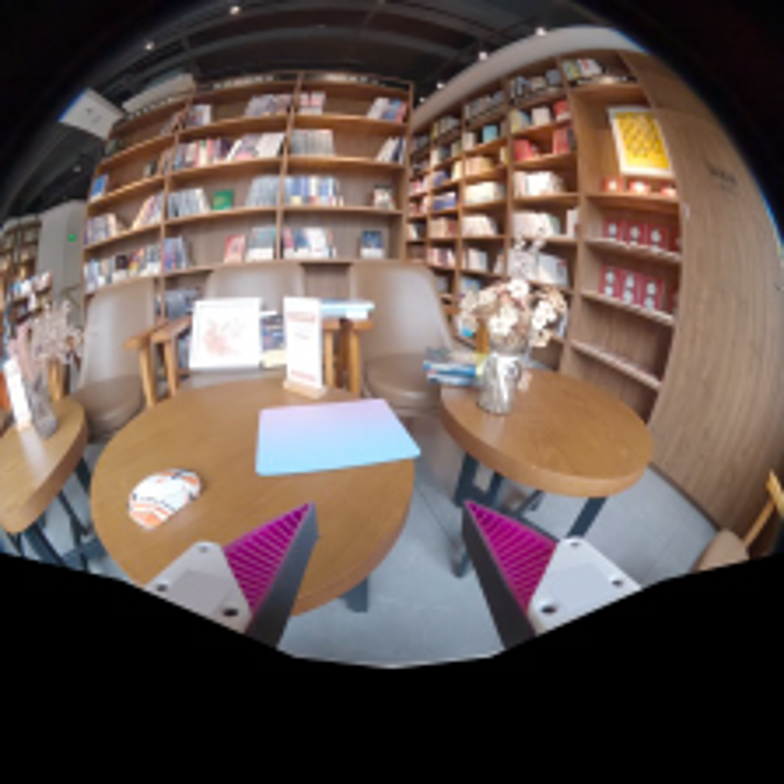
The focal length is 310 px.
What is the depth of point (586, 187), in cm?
142.9
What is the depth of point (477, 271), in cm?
279.6
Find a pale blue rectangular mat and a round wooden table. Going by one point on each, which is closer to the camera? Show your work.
Pale blue rectangular mat: pixel (337, 439), depth ~ 50.9 cm
Round wooden table: pixel (211, 456), depth ~ 42.7 cm
Depths: 42.7 < 50.9
Answer: round wooden table
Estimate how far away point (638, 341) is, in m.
1.572
